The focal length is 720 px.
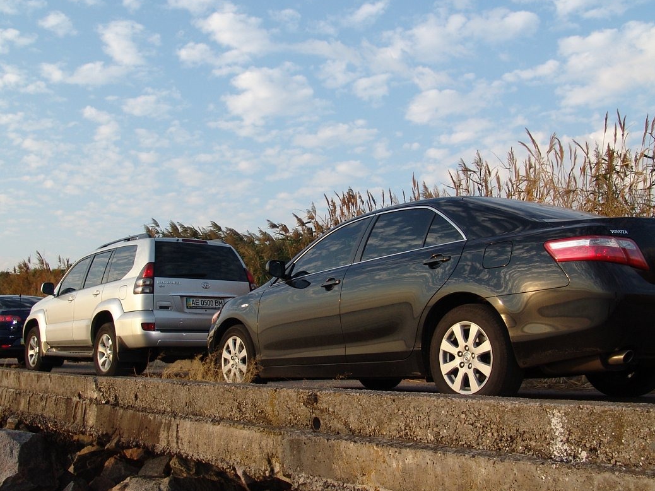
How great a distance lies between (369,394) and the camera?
13.5 ft

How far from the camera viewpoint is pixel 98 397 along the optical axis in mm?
6545

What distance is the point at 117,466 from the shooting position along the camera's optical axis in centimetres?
588

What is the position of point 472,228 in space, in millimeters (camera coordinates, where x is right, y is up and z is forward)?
(984, 112, 4872)

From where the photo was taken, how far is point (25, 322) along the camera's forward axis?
12021 millimetres

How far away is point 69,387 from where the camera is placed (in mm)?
7151

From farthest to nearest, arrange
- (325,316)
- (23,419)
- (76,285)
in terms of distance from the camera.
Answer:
(76,285) > (23,419) > (325,316)

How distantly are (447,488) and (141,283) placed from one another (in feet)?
19.3

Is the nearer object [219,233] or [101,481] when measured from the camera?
[101,481]

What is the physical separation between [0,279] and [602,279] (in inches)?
1017

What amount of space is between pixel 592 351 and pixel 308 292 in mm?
2609

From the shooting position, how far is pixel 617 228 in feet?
13.6

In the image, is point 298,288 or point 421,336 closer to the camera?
point 421,336

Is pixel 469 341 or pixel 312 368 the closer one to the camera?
pixel 469 341

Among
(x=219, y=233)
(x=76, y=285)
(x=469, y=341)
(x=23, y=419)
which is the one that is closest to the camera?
(x=469, y=341)

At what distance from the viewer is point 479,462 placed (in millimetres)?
3271

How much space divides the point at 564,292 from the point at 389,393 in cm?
113

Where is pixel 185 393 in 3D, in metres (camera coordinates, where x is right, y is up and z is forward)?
(-1.08, -1.12, 5.43)

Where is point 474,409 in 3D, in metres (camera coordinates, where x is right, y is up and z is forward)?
(0.74, -0.82, 3.59)

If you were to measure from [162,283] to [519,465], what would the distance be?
6.14 m

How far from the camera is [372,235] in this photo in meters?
5.85

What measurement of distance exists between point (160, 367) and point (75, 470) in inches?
182

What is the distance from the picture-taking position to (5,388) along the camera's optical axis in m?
8.79
